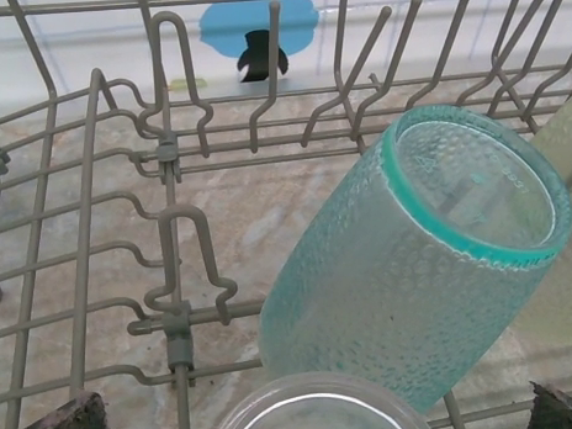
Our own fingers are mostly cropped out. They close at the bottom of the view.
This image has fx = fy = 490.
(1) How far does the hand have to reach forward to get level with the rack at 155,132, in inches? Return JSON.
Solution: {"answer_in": 8.0}
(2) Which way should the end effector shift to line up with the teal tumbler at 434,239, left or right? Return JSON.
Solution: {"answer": "right"}
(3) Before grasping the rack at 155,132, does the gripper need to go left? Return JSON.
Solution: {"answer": true}
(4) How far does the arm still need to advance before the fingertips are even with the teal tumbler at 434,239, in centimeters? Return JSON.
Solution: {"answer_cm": 2.9}
